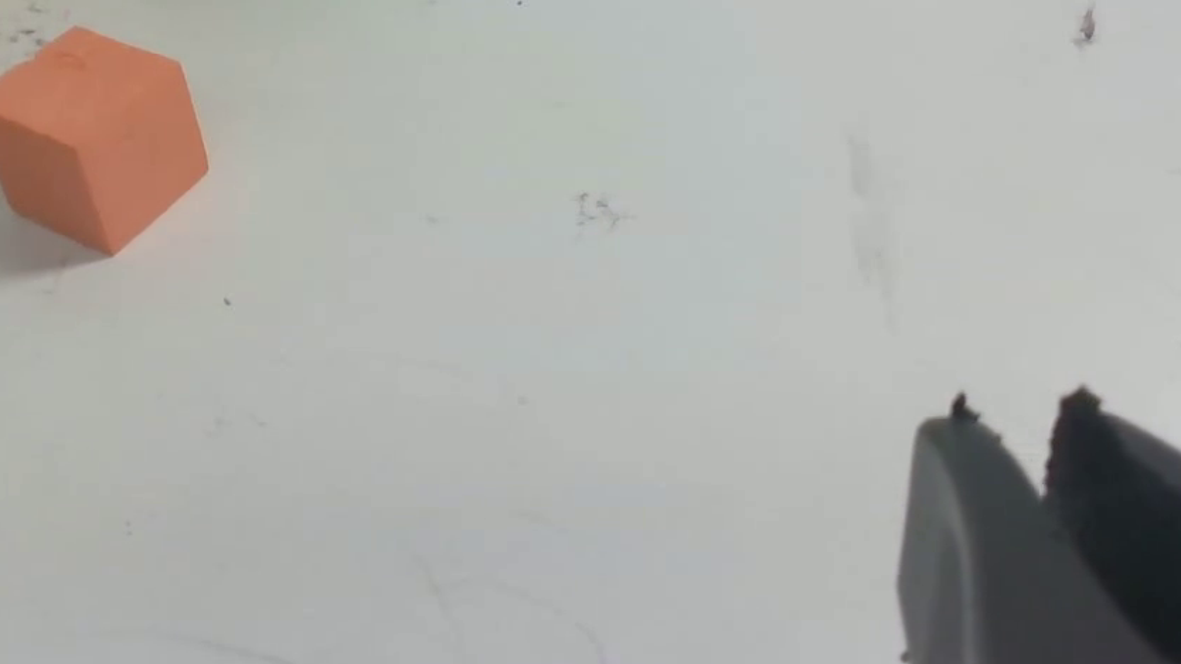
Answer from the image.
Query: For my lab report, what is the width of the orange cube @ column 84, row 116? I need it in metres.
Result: approx. 0.054 metres
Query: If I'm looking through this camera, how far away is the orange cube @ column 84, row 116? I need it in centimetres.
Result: approx. 29.6 centimetres
